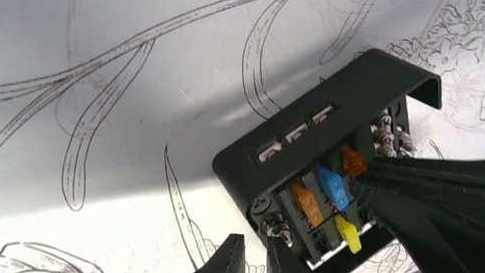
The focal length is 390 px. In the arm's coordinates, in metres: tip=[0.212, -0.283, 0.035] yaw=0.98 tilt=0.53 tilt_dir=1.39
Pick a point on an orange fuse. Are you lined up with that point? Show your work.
Orange fuse: at (303, 196)
Going straight down, the gripper lands at: (212, 201)
Error right in the picture ≈ 0.026 m
Error up in the picture ≈ 0.013 m
Picture right, in the arm's axes = (cos(yaw), sin(yaw)) = (cos(0.98), sin(0.98)) = (0.557, 0.830)
Picture up, in the arm's axes = (-sin(yaw), cos(yaw)) = (-0.830, 0.557)
Move = error right × picture right + error up × picture up = 0.026 × (0.557, 0.830) + 0.013 × (-0.830, 0.557) = (0.004, 0.029) m
Goal = tip + move = (0.212, -0.283) + (0.004, 0.029) = (0.216, -0.254) m
Length of the move = √(0.004² + 0.029²) = 0.029 m
Lined up (within 0.02 m)? 0.029 ≥ 0.02, so no
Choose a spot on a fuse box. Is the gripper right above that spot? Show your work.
Fuse box: at (288, 173)
Going straight down, the gripper lands at: (212, 201)
Error right in the picture ≈ 0.019 m
Error up in the picture ≈ 0.026 m
Picture right, in the arm's axes = (cos(yaw), sin(yaw)) = (cos(0.98), sin(0.98)) = (0.557, 0.830)
Picture up, in the arm's axes = (-sin(yaw), cos(yaw)) = (-0.830, 0.557)
Move = error right × picture right + error up × picture up = 0.019 × (0.557, 0.830) + 0.026 × (-0.830, 0.557) = (-0.011, 0.030) m
Goal = tip + move = (0.212, -0.283) + (-0.011, 0.030) = (0.201, -0.253) m
Length of the move = √((-0.011)² + 0.030²) = 0.032 m
Lined up (within 0.02 m)? 0.032 ≥ 0.02, so no
